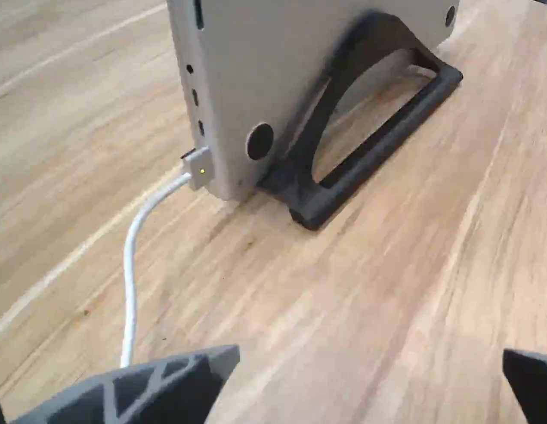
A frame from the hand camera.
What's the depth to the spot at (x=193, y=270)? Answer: around 0.211 m
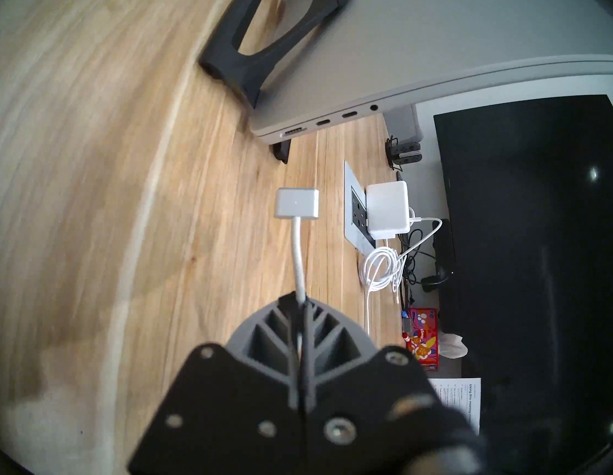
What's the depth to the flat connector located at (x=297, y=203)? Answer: around 0.114 m
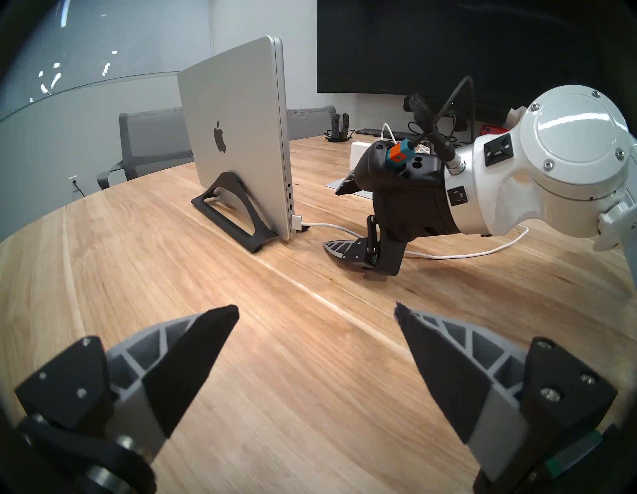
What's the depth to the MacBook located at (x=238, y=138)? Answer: around 0.303 m
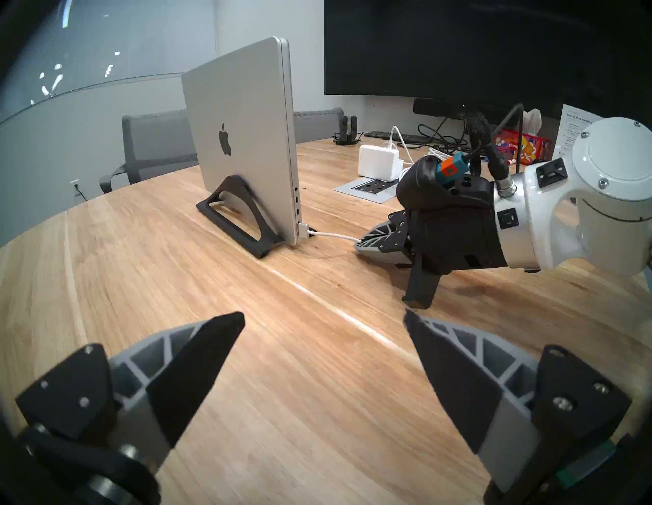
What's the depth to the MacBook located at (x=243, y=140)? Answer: around 0.302 m
